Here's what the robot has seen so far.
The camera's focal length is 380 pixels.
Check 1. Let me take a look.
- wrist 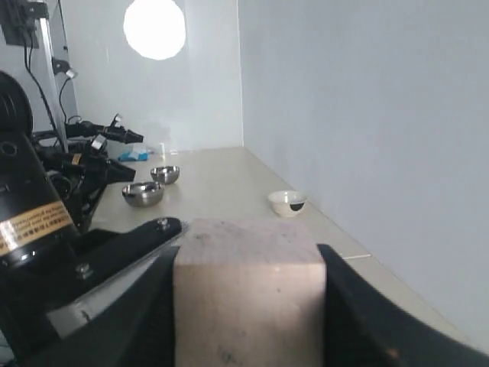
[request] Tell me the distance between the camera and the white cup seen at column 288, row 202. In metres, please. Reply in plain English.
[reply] I'd say 1.15 meters.
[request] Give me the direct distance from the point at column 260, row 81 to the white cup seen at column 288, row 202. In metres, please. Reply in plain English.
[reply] It's about 0.77 meters.
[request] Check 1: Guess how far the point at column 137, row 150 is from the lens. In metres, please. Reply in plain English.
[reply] 2.08 meters, roughly.
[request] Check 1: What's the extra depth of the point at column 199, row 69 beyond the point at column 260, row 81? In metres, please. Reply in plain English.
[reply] That's about 0.30 meters.
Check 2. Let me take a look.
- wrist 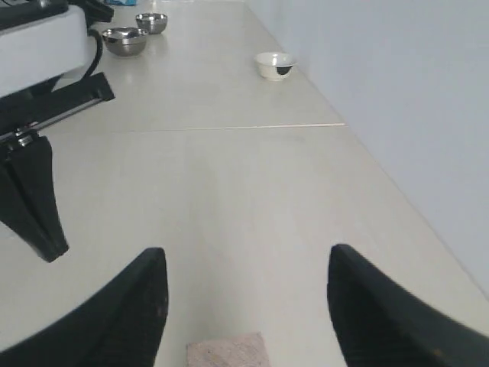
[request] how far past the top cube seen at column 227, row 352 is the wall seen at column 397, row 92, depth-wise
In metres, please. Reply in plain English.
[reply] Depth difference is 0.51 meters.
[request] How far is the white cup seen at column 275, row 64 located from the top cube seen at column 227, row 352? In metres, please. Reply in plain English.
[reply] It's about 1.02 meters.
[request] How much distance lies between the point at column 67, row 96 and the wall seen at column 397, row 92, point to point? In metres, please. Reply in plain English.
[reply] ~0.61 meters
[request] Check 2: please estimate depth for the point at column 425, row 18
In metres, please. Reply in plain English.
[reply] It's 0.63 meters away.
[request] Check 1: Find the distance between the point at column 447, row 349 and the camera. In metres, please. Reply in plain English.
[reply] I'd estimate 0.06 meters.
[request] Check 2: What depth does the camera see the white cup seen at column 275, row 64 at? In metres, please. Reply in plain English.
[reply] It's 1.12 meters away.
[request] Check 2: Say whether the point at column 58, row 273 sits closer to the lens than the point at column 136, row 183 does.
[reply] Yes
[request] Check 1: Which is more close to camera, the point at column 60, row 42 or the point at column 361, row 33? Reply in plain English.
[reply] The nearer one is the point at column 361, row 33.
